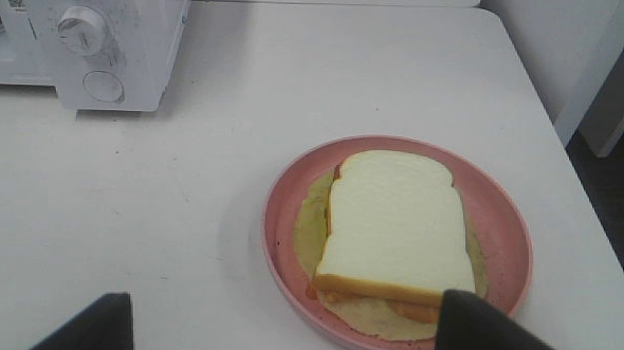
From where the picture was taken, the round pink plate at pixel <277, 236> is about forty-two centimetres away.
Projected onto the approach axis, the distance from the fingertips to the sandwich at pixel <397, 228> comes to twenty-four centimetres.
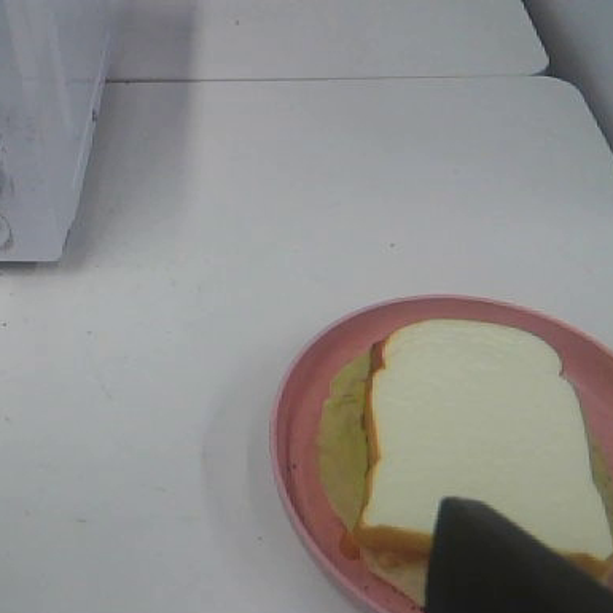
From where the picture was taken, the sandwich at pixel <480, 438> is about thirty-seven centimetres away.
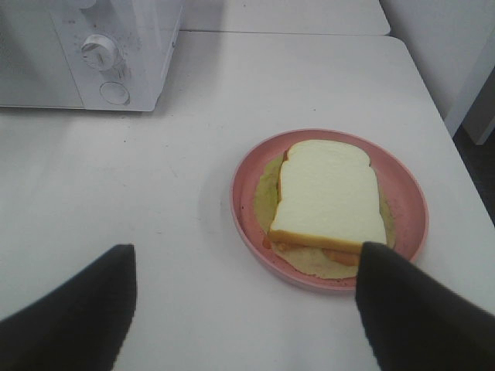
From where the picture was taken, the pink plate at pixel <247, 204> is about forty-two centimetres away.
